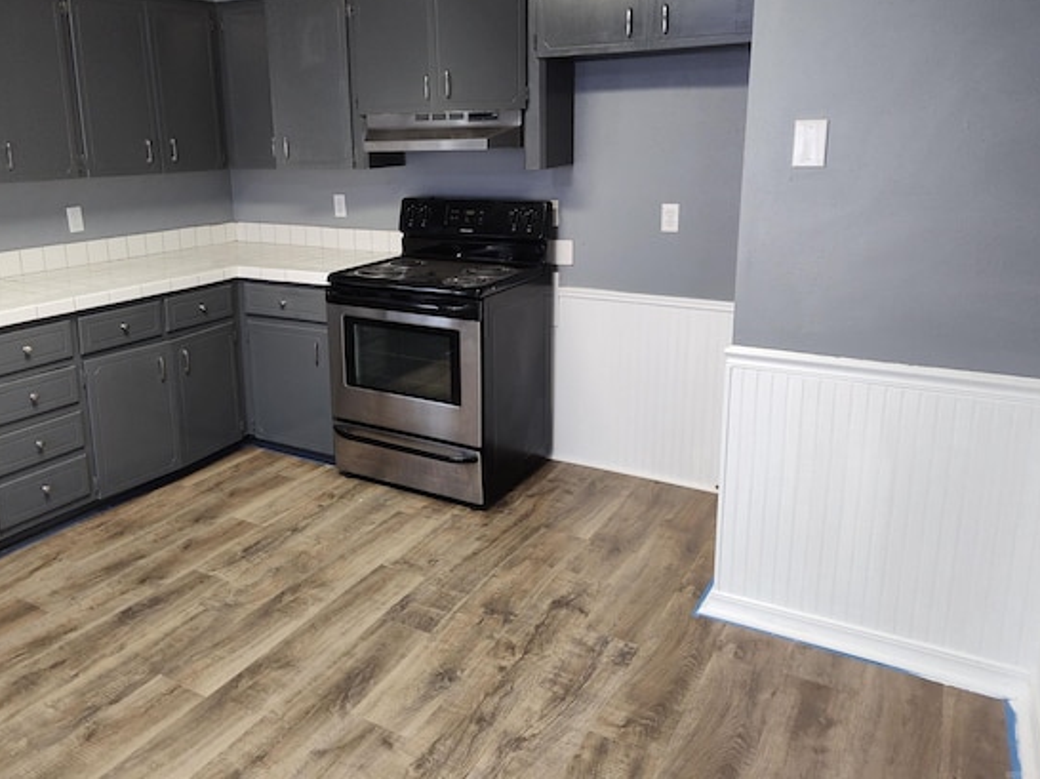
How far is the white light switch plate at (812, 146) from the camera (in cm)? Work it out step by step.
Opposite edges: (809, 118), (809, 168)
Physical span ≈ 14.2 cm
Span in the image = 168 - 118 = 50 px
Focal length ≈ 830 px
Distance = focal length * physical span / span in the image = 830 * 14.2 / 50 = 235.7 cm
